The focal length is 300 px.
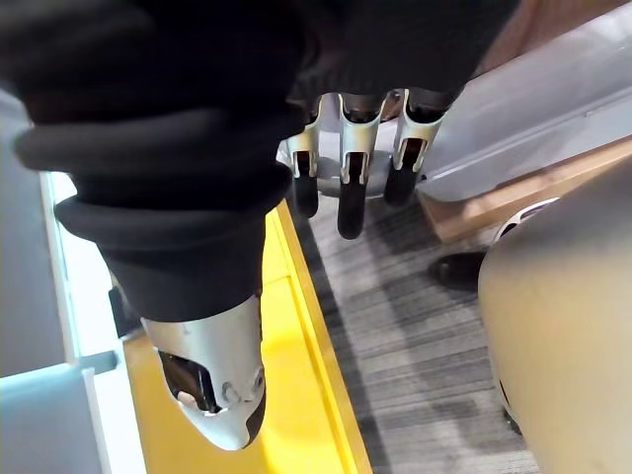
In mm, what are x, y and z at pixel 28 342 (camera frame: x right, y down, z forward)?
(-721, 248, 770)

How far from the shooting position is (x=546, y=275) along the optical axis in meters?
0.118

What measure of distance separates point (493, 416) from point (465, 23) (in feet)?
2.098

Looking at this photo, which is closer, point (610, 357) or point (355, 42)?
point (355, 42)

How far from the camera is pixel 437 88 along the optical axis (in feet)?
0.251

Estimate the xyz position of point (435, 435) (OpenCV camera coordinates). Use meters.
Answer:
(0.237, 0.350, 0.554)

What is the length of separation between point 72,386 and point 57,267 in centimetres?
35.2

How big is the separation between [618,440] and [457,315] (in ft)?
1.665

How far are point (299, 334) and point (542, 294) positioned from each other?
14.65 inches

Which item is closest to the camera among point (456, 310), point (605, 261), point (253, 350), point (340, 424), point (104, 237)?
point (104, 237)

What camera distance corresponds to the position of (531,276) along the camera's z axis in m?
0.125

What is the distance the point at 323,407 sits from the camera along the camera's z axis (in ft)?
1.404

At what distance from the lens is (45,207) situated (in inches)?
37.32

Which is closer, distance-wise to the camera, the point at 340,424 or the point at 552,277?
the point at 552,277

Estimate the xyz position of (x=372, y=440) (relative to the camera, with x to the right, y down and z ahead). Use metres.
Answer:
(0.131, 0.391, 0.604)

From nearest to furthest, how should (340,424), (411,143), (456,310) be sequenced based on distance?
(411,143) < (340,424) < (456,310)

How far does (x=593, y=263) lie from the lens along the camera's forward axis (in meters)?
0.100

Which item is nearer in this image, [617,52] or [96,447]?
[617,52]

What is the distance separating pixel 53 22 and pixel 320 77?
0.044 metres

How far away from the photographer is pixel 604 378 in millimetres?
92

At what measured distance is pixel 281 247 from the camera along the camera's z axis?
0.489 meters

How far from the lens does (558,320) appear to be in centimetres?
11.0

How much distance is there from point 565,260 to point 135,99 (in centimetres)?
14.1
